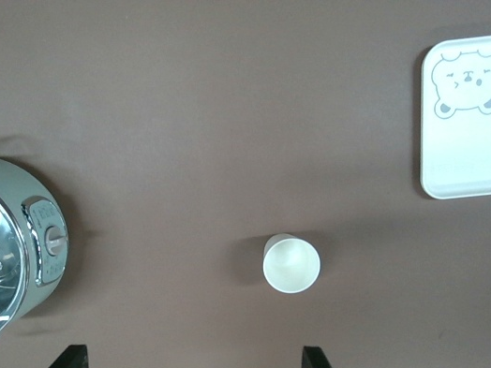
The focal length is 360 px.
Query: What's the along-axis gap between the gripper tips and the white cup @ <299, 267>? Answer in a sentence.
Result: The remaining forward travel before the fingers are even with the white cup @ <299, 267> is 13.8 in.
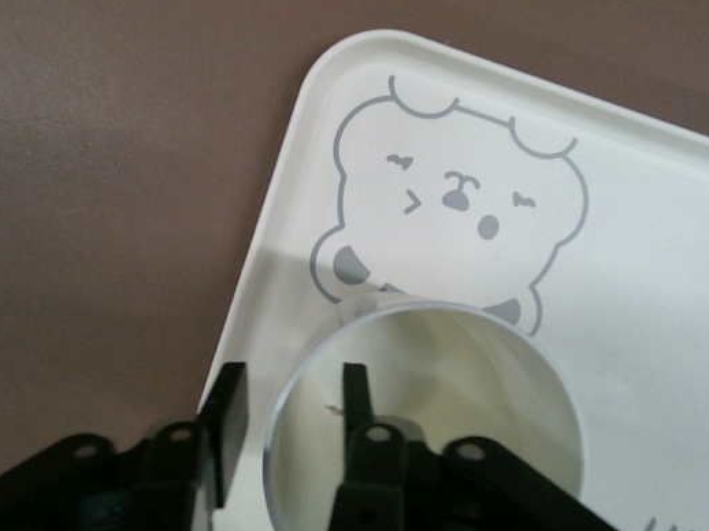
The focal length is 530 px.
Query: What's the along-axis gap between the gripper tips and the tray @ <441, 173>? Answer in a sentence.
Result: The remaining forward travel before the fingers are even with the tray @ <441, 173> is 1.9 in.
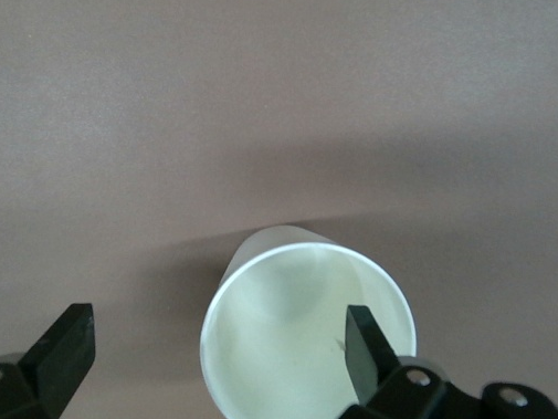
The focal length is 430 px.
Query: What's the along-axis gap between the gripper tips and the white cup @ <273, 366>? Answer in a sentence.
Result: The remaining forward travel before the fingers are even with the white cup @ <273, 366> is 1.3 in.
